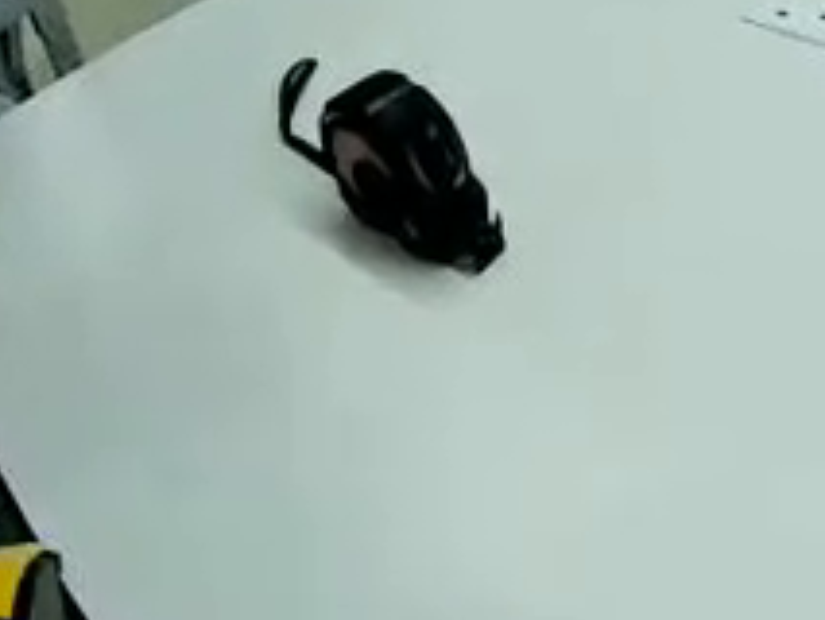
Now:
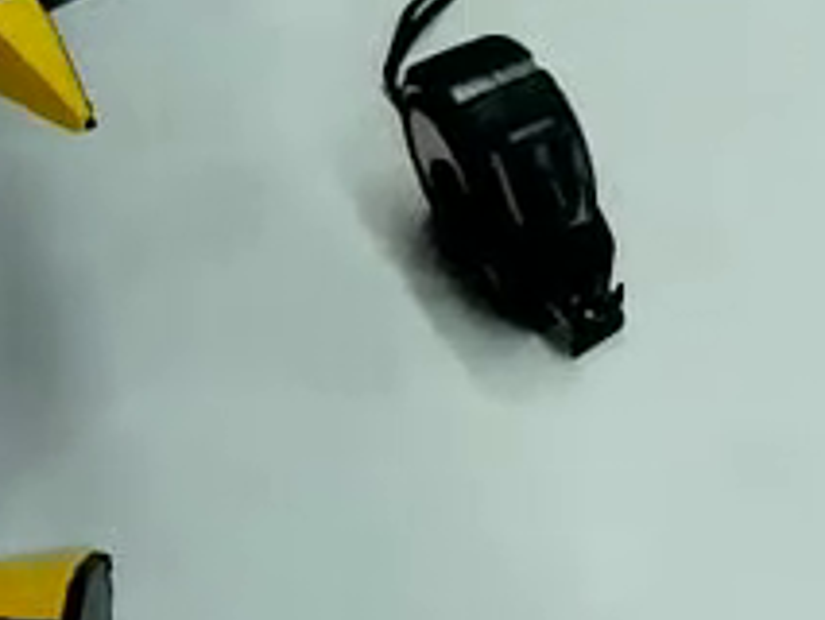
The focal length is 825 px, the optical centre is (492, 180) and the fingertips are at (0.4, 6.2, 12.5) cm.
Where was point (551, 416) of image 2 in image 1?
[471, 321]
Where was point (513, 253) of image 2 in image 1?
[426, 212]
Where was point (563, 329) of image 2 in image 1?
[467, 258]
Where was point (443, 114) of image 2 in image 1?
[362, 126]
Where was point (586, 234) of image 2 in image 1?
[467, 189]
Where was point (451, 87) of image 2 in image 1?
[364, 106]
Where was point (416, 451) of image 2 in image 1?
[377, 375]
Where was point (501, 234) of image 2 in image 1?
[416, 200]
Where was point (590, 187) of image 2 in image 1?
[464, 159]
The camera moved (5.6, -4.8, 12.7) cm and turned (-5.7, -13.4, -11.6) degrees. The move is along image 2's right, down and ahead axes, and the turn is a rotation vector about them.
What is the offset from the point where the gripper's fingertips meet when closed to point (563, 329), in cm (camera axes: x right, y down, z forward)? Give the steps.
In image 1: (467, 258)
Lens distortion: small
Corrected for the turn = (467, 258) rotated by (5.7, 13.4, 11.6) degrees = (654, 190)
Parallax in y = 190 - 329 = -139 px
Pixels from centre = 190 - 180 = 10 px
Depth = (focal length * move down - pixels from centre * move ahead) / parallax = (825 * (-4.8) - 10 * 12.7) / (-139) = (-3960 - 127) / (-139) = -4087 / (-139) = 29.4 cm
Right of the camera = (x - centre x) * depth / focal length = (563 - 492) * 29.4 / 825 = 2.5 cm
Down from the camera = (y - centre y) * depth / focal length = (329 - 180) * 29.4 / 825 = 5.3 cm
Offset = (right, down, depth) - fingertips = (2.5, 5.3, 29.4) - (0.4, 6.2, 12.5) = (2.1, -0.9, 16.9) cm
Is that point where the fingertips would close? no
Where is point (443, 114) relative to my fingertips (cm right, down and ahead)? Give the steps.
In image 1: (362, 126)
Lens distortion: small
Corrected for the turn = (362, 126) rotated by (5.7, 13.4, 11.6) degrees = (577, 38)
Parallax in x = 577 - 443 = 134 px
Pixels from centre = 577 - 492 = 85 px
Depth = (focal length * move right - pixels from centre * move ahead) / parallax = (825 * 5.6 - 85 * 12.7) / 134 = (4620 - 1079.5) / 134 = 3540.5 / 134 = 26.4 cm
Right of the camera = (x - centre x) * depth / focal length = (443 - 492) * 26.4 / 825 = -1.6 cm
Down from the camera = (y - centre y) * depth / focal length = (114 - 180) * 26.4 / 825 = -2.1 cm
Offset = (right, down, depth) - fingertips = (-1.6, -2.1, 26.4) - (0.4, 6.2, 12.5) = (-2.0, -8.3, 13.9) cm
Is that point where the fingertips would close? no
